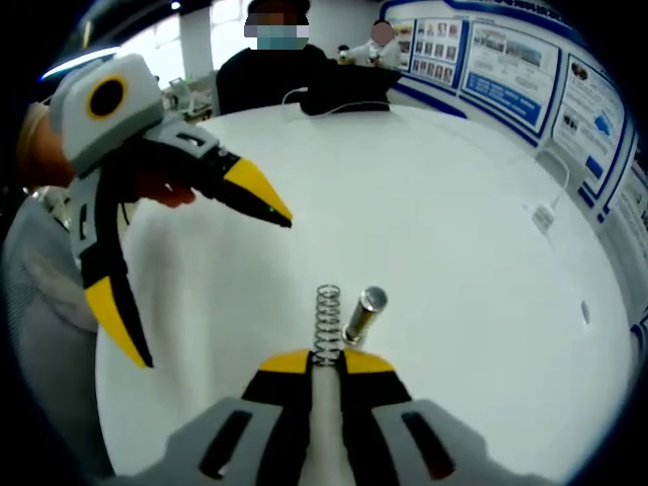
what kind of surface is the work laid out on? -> It's on a smooth white tabletop with rounded edges.
what depth is the table at pixel [294, 172] at
Answer in a sentence. -> It's about 24.2 centimeters away.
is the short metal pin at pixel [363, 316] further away than 4 centimeters from cam -> Yep
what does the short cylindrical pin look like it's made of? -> It looks like shiny metal.
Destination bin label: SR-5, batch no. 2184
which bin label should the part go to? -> It should go to the bin labelled SR-5.
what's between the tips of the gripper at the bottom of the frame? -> A small coiled spring is between the tips.
